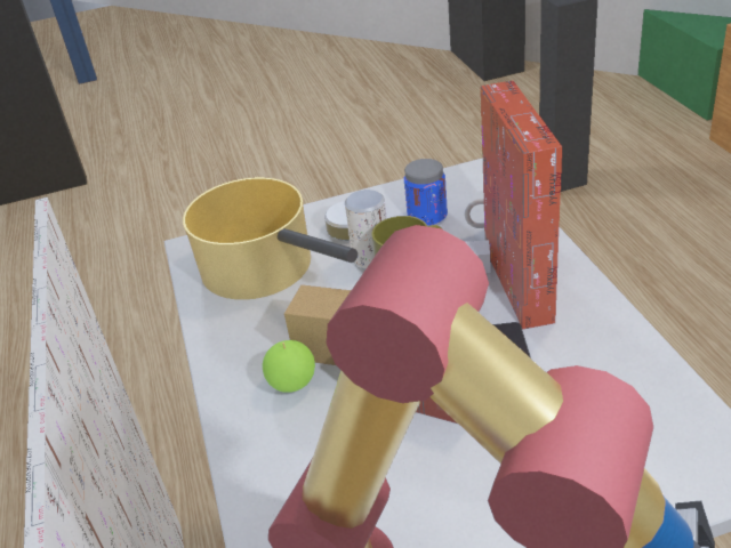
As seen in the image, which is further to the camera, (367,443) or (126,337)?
(126,337)

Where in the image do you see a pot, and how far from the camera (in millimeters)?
[249,220], 1497 millimeters

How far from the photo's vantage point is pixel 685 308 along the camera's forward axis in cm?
240.5

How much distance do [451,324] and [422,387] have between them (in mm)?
52

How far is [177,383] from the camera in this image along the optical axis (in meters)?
2.396

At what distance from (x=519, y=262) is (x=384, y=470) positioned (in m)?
0.513

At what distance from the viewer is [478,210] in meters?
1.496

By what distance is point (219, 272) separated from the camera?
4.388 feet

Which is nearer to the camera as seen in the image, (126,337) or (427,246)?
(427,246)

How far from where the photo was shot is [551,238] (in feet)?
3.729

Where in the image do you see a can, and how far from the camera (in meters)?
[363,222], 1.328 meters

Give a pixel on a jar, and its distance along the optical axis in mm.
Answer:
(426,191), 1425 mm

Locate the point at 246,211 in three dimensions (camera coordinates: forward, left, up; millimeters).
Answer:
(1485, 214, 112)

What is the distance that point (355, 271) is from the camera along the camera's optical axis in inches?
54.83

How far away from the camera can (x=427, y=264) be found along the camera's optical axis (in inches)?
23.83

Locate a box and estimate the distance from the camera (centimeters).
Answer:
(521, 201), 110.3 centimeters

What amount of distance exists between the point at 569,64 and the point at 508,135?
1708mm

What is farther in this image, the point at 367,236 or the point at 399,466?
the point at 367,236

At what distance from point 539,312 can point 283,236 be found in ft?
1.342

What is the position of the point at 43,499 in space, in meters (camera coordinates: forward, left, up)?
(0.898, 0.349, -0.245)

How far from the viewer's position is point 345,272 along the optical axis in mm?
1393
